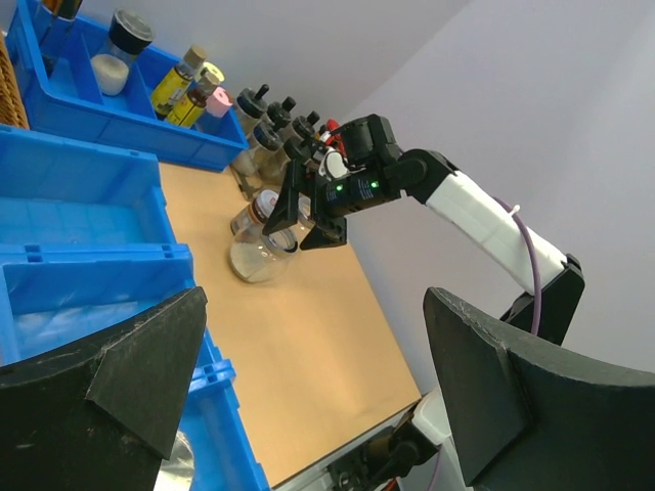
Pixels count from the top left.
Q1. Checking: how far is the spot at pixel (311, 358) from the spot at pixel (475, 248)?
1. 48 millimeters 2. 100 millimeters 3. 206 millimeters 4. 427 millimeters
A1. 4.

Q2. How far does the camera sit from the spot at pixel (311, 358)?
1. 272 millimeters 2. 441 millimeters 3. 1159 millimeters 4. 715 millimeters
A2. 4.

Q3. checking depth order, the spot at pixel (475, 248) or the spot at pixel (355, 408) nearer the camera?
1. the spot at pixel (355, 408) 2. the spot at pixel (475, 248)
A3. 1.

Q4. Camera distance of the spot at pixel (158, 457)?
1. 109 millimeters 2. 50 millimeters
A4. 1.

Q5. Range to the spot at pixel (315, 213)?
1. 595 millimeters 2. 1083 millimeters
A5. 1.

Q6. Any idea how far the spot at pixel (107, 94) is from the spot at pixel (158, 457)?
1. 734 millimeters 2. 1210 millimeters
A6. 1.

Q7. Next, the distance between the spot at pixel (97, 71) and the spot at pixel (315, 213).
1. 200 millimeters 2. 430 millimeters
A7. 2.

